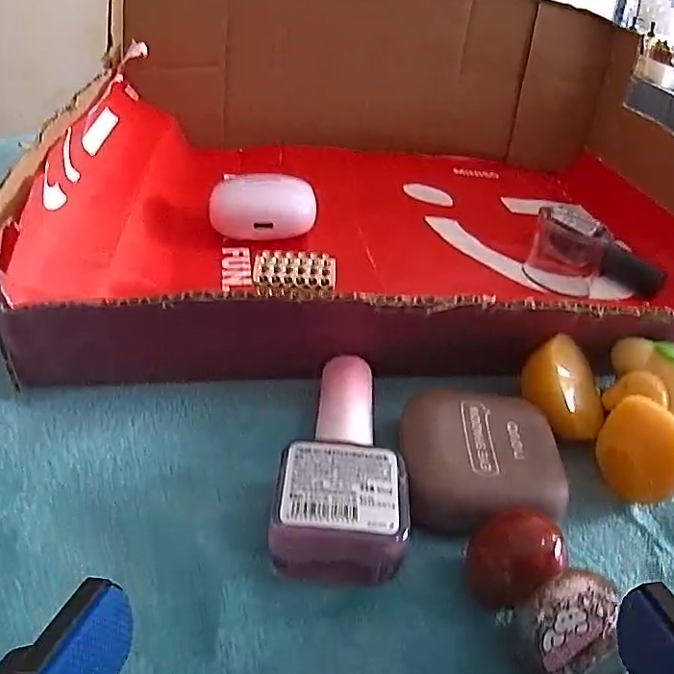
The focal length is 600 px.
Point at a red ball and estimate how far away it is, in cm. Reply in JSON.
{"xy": [515, 557], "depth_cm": 13.8}
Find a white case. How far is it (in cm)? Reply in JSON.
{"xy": [263, 206], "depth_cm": 25.6}
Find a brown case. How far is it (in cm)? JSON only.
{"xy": [484, 461], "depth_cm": 16.3}
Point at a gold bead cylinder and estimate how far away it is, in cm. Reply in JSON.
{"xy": [294, 273], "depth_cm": 21.1}
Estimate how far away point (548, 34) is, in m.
0.348
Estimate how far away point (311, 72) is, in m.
0.348
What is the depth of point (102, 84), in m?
0.267
